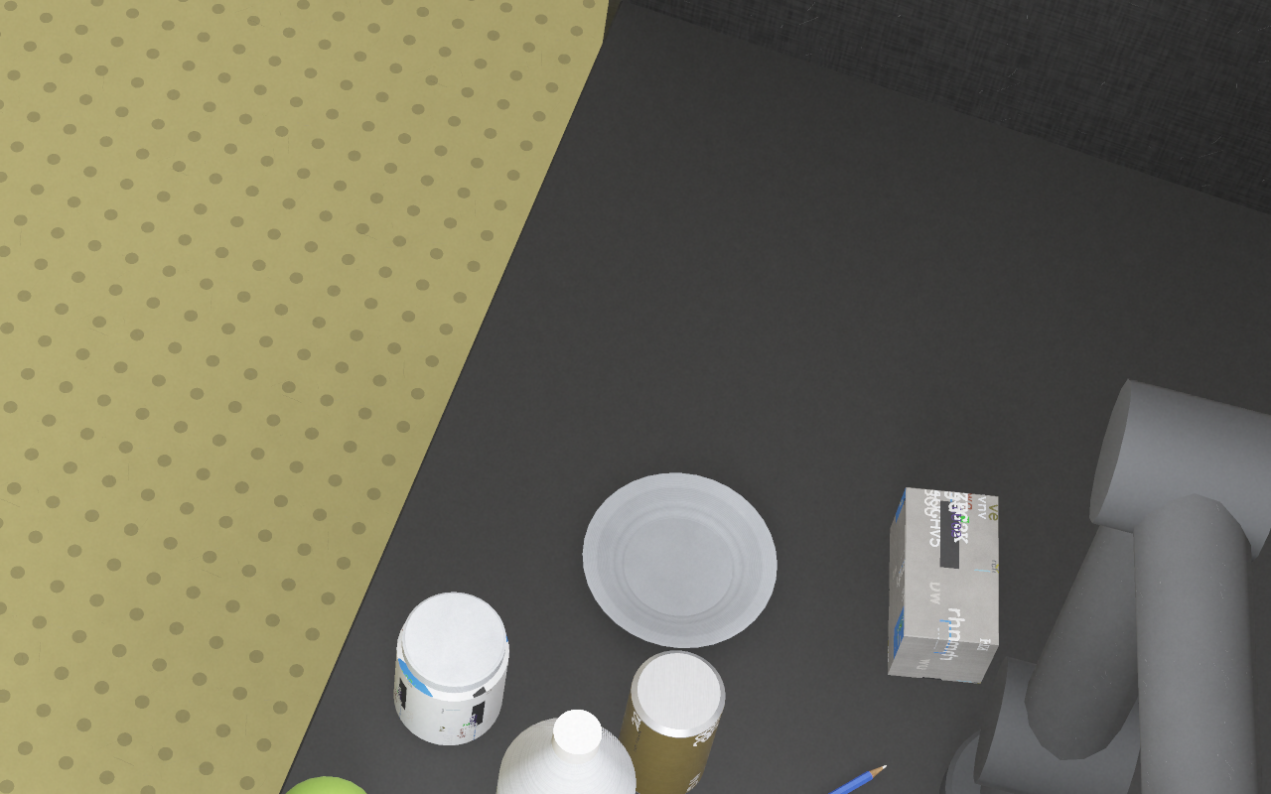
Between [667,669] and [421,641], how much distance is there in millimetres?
174

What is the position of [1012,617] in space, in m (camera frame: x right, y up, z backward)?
(0.286, -0.168, -2.239)

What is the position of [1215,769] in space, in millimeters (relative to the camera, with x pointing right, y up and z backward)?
(330, -212, -1675)

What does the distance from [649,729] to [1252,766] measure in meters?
0.49

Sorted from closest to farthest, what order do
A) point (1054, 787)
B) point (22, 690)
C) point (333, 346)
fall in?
1. point (1054, 787)
2. point (22, 690)
3. point (333, 346)

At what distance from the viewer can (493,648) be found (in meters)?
2.07

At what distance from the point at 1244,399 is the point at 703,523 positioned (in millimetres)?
458

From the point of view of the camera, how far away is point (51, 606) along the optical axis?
9.299 ft

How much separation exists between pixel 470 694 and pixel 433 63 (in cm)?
126.9

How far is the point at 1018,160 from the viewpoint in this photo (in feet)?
8.04

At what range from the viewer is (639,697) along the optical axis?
2.04m

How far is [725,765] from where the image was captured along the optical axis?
2.15 metres

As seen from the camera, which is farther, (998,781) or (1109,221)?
(1109,221)

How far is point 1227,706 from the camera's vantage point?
1.69m

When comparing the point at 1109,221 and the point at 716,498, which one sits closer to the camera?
the point at 716,498

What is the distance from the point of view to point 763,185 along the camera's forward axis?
2.41m

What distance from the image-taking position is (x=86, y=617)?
2.83m

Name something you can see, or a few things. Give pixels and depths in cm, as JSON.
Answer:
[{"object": "can", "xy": [671, 721], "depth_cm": 203.6}, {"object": "jar", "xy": [451, 669], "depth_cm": 205.7}]
